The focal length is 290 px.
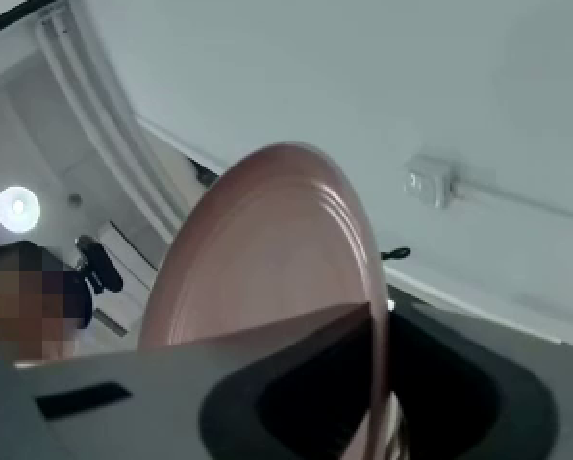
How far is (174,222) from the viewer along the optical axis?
4.179m

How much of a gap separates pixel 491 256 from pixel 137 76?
90.16 inches

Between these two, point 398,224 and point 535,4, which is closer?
point 535,4

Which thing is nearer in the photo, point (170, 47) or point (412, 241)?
point (412, 241)

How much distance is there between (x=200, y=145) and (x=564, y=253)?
1.654 metres

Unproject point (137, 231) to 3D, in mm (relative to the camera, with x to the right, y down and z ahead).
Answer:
(-2212, 85, 4500)

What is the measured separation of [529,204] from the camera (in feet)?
1.170

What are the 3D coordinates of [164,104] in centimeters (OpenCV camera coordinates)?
(-77.2, -70.3, 171.1)

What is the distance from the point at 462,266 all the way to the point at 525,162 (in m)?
0.343

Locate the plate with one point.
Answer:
[279, 264]

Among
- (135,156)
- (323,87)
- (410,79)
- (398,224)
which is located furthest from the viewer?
(135,156)

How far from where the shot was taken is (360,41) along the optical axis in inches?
15.89

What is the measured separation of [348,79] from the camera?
1.590ft

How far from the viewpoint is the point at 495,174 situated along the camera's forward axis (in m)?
0.375

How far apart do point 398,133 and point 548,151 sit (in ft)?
0.877

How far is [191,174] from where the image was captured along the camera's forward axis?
3.822m

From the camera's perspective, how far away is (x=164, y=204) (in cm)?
397.7

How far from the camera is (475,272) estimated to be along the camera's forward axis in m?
0.575
